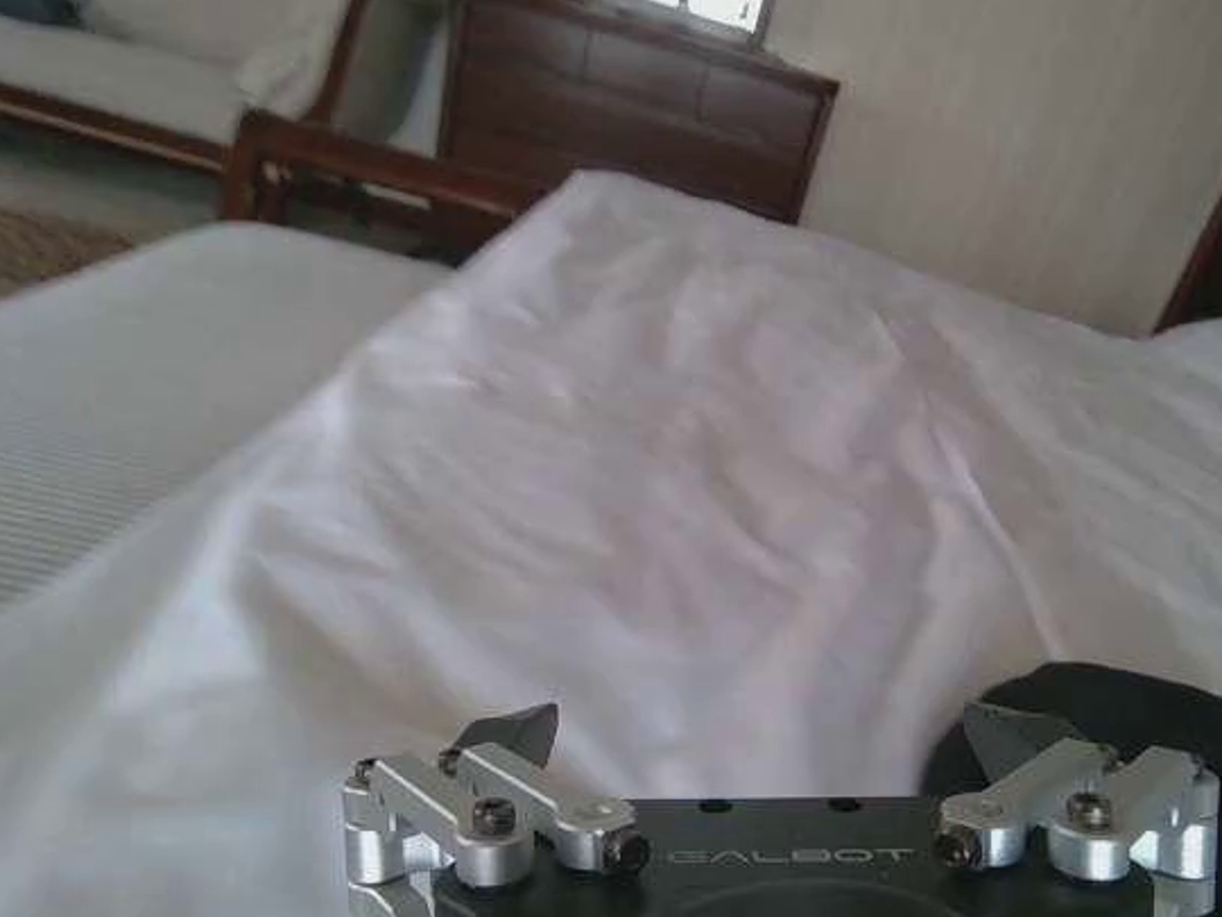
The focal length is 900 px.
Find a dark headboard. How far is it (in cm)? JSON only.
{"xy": [562, 84], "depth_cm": 259.4}
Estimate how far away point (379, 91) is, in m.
2.603
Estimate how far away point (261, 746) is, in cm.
25.1
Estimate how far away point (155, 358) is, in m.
0.854
